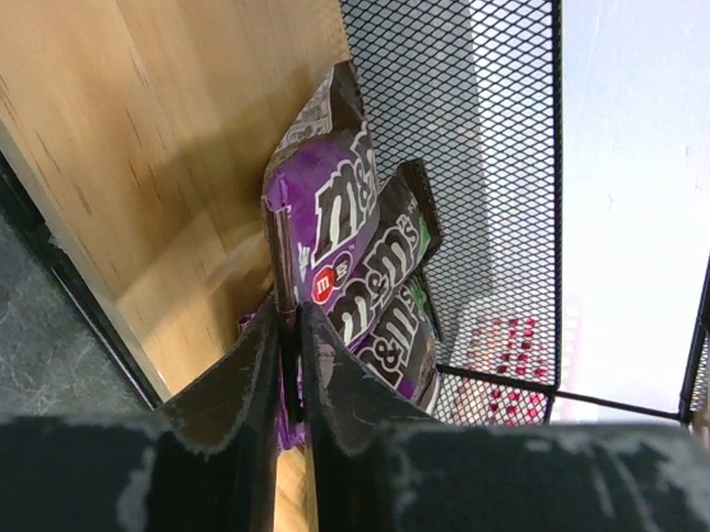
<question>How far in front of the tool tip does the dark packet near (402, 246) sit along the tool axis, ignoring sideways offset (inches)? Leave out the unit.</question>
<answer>2.2</answer>
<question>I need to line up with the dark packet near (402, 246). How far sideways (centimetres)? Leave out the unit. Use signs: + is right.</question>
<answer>+4.3</answer>
